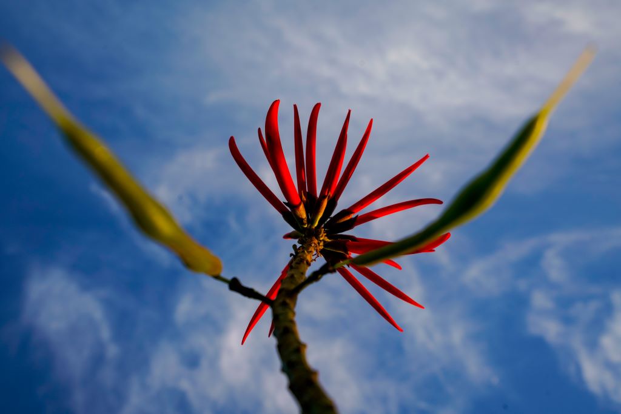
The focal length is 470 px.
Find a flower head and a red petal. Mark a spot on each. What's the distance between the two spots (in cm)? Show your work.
Flower head: pixel (324, 204), depth ≈ 27.9 cm
Red petal: pixel (279, 155), depth ≈ 26.2 cm
Gap in the image plane ≈ 3.7 cm
Depth gap = 27.9 − 26.2 = 1.7 cm
Straight-line distance = √(gap in the image plane² + depth gap²) = √(3.7² + 1.7²) = 4.1 cm
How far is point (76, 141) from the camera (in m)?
0.12
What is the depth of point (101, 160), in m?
0.12
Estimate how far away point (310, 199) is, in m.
0.28
